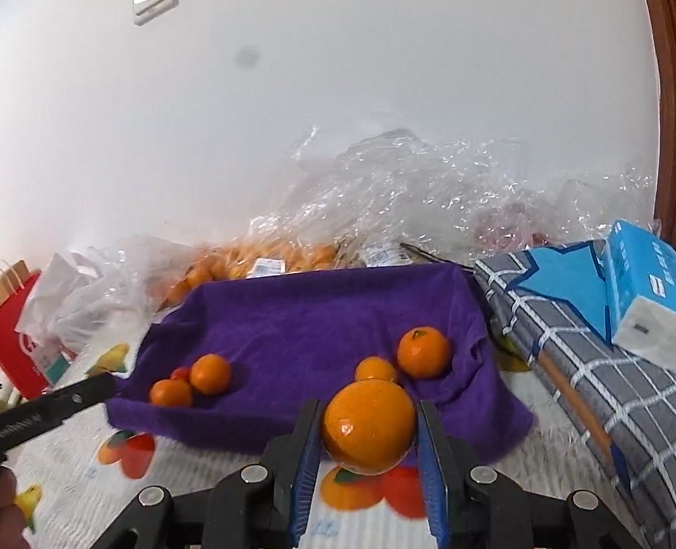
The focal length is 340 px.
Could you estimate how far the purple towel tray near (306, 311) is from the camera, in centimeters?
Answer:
39.1 centimeters.
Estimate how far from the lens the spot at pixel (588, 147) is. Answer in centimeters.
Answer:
39.2 centimeters.
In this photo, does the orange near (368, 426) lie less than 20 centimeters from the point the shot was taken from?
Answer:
Yes.
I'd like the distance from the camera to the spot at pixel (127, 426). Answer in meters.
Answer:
0.270 meters.
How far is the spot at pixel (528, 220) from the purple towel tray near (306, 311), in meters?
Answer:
0.304 meters.
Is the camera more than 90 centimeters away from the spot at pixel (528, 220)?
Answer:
No.
